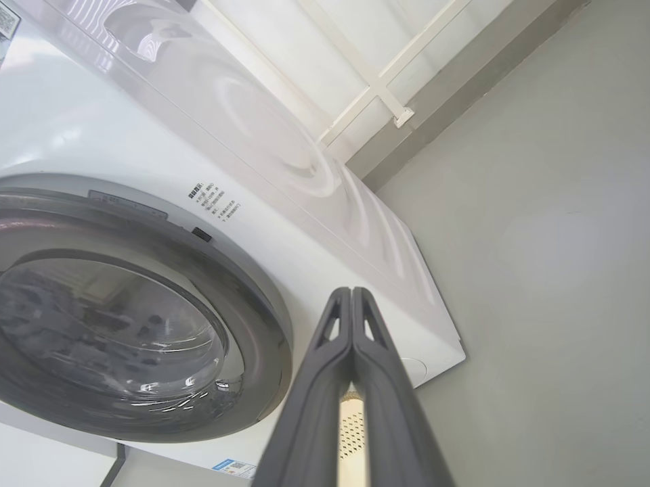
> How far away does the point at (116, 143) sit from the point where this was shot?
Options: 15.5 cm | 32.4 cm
32.4 cm
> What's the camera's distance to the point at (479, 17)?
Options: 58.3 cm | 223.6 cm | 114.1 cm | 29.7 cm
114.1 cm
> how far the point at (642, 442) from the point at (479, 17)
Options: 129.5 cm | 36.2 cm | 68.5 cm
129.5 cm
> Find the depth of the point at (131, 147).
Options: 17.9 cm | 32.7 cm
32.7 cm
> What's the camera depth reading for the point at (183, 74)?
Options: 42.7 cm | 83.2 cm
42.7 cm
